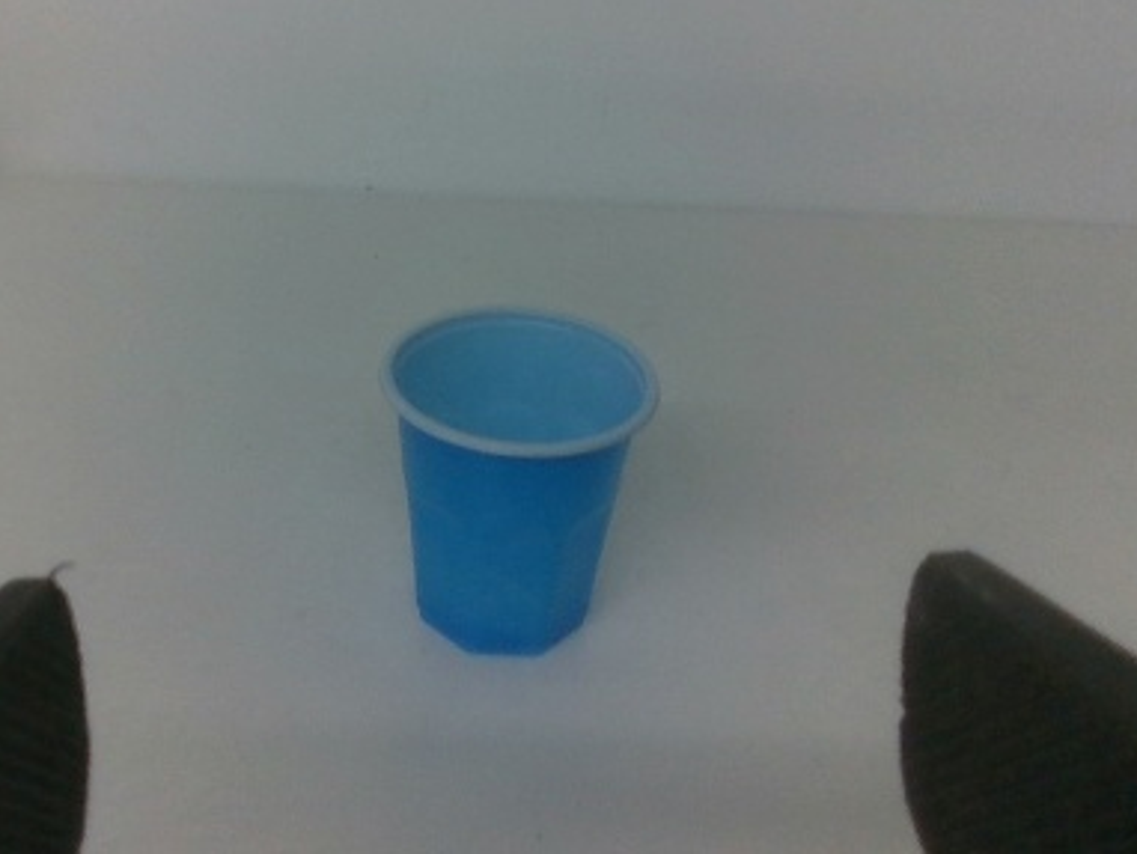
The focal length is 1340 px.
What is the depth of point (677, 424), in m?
0.47
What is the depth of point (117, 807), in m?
0.31
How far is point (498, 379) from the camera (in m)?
0.38
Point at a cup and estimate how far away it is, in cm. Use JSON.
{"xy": [519, 477], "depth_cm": 32.6}
